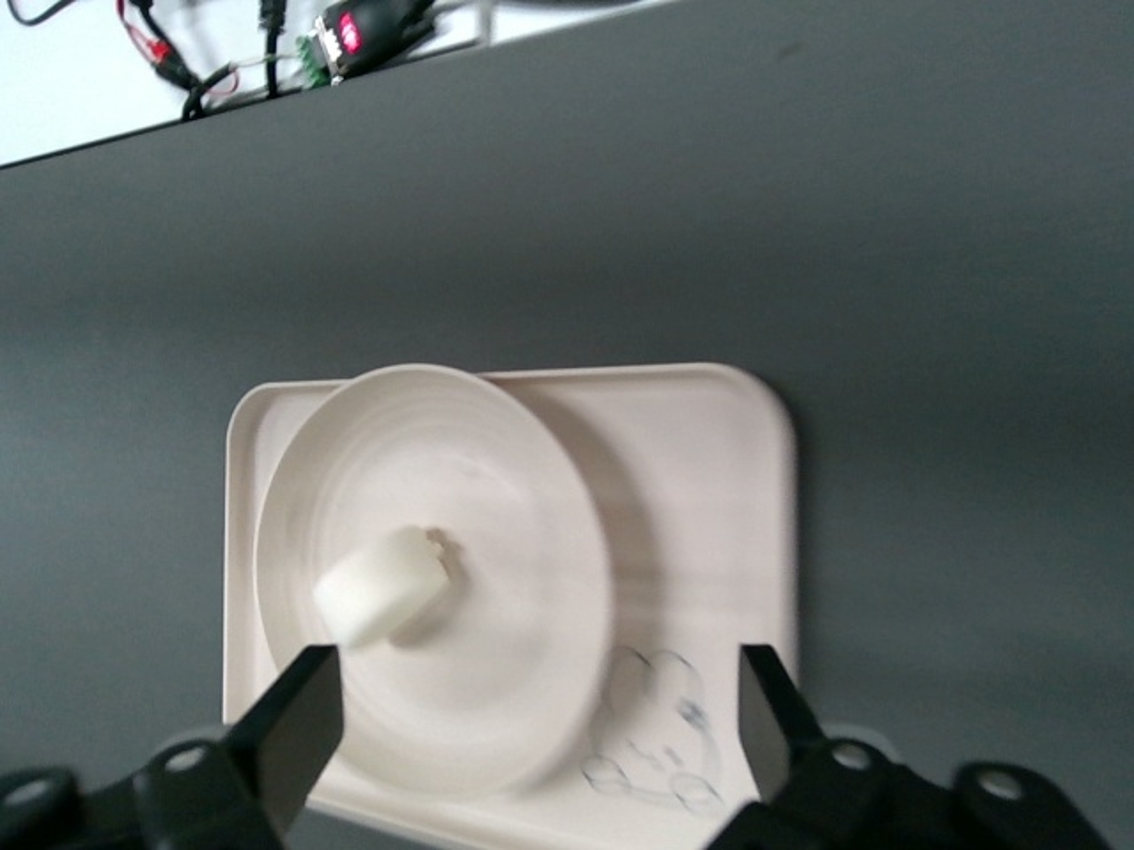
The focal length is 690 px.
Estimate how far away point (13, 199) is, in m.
0.50
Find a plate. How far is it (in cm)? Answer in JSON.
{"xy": [497, 514], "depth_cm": 32.3}
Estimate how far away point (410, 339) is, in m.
0.35
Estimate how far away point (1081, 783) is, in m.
0.23
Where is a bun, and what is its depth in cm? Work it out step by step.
Position in the image: (380, 590)
Endpoints: (323, 617), (442, 560)
Span in the image = sqrt((442 - 323)^2 + (617 - 560)^2) = 132 px
True span ≈ 5.9 cm
Distance from the camera = focal length * true span / span in the image = 690 * 5.9 / 132 = 30.8 cm
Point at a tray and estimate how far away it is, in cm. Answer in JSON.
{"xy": [711, 459], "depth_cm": 28.4}
